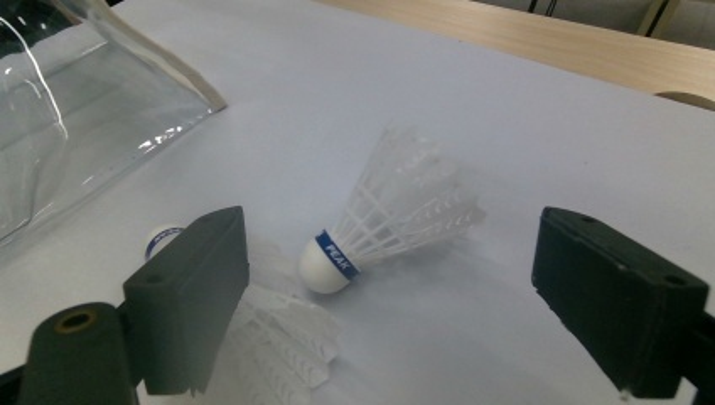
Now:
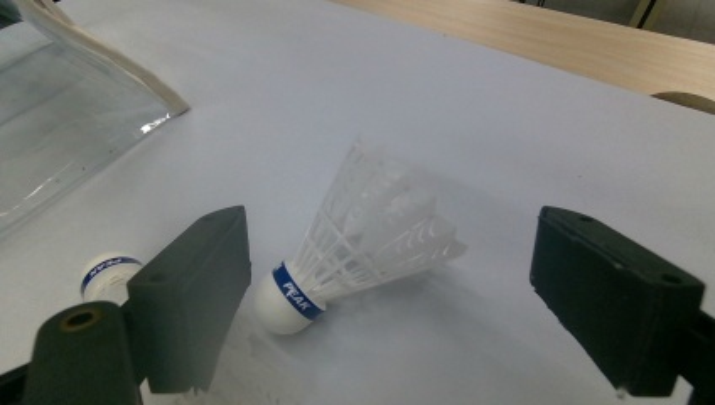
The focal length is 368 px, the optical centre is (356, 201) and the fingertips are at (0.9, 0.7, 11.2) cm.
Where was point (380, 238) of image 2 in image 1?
[411, 205]
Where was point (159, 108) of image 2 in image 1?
[200, 105]
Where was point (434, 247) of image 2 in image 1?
[458, 212]
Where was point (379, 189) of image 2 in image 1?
[411, 163]
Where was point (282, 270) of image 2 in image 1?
[324, 236]
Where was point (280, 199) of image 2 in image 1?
[314, 183]
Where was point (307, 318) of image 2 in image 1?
[346, 277]
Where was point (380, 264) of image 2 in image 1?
[410, 229]
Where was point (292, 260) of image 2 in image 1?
[333, 227]
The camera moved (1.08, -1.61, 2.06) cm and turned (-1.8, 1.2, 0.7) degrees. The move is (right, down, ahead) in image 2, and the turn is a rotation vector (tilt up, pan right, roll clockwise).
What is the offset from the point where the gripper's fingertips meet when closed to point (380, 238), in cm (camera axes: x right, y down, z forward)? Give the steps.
Match in image 1: (411, 205)
Lens distortion: small
With the camera's turn undone = (411, 205) rotated by (1.8, -1.2, -0.7) degrees = (403, 193)
Parallax in y = 193 - 238 = -45 px
Pixels from centre = 193 - 201 = -8 px
Depth = (focal length × move down - pixels from centre × move ahead) / parallax = (368 × (-1.61) - (-8) × 2.06) / (-45) = (-592.48 - (-16.48)) / (-45) = -576 / (-45) = 12.8 cm
Right of the camera = (x - centre x) × depth / focal length = (380 - 356) × 12.8 / 368 = 0.8 cm
Down from the camera = (y - centre y) × depth / focal length = (238 - 201) × 12.8 / 368 = 1.3 cm
From the fingertips = (right, down, depth) - fingertips = (0.8, 1.3, 12.8) - (0.9, 0.7, 11.2) = (-0.1, 0.6, 1.6) cm
Between the fingers? maybe
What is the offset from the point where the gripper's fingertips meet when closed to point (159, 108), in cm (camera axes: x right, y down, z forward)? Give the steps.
Match in image 1: (200, 105)
Lens distortion: small
With the camera's turn undone = (200, 105) rotated by (1.8, -1.2, -0.7) degrees = (188, 94)
Parallax in x = 188 - 159 = 29 px
Pixels from centre = 188 - 356 = -168 px
Depth = (focal length × move right - pixels from centre × move ahead) / parallax = (368 × 1.08 - (-168) × 2.06) / 29 = (397.44 - (-346.08)) / 29 = 743.52 / 29 = 25.6 cm
Right of the camera ≈ -13.9 cm
Down from the camera ≈ -6.5 cm
From the fingertips = (right, down, depth) - fingertips = (-13.9, -6.5, 25.6) - (0.9, 0.7, 11.2) = (-14.8, -7.2, 14.4) cm
Between the fingers? no
